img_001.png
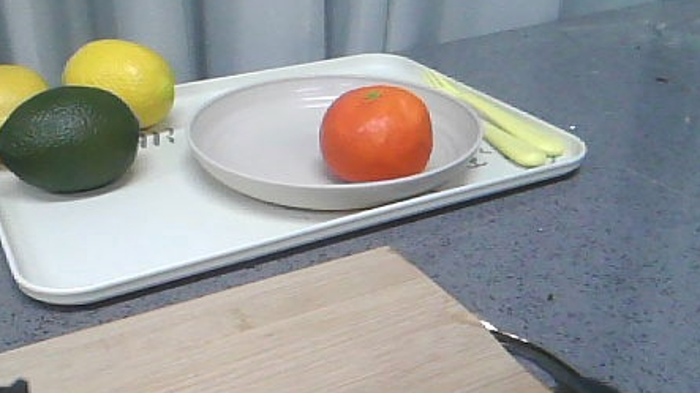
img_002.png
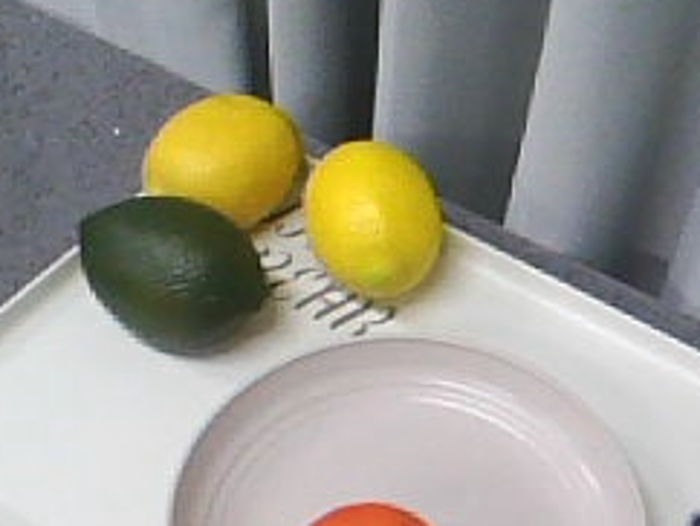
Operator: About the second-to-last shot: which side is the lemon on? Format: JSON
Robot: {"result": "left"}
